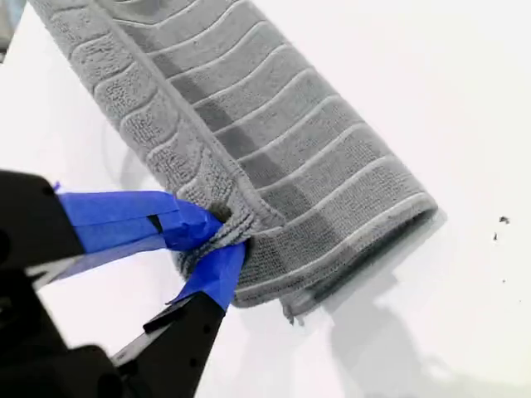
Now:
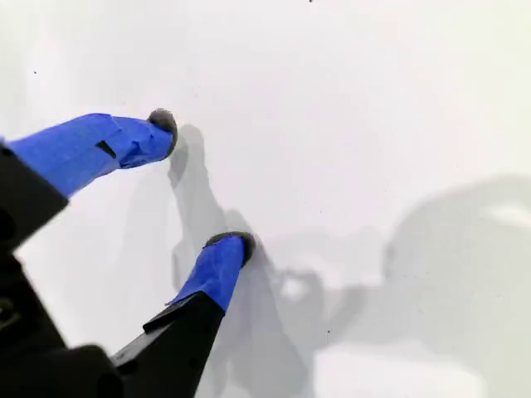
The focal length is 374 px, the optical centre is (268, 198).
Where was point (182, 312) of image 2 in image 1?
on the gripper
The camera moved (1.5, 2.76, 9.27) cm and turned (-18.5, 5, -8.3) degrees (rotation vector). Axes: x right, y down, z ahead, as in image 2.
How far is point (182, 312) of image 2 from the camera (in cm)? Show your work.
Match in image 1: it moves with the camera, so can't triangulate
Depth: about 9.1 cm
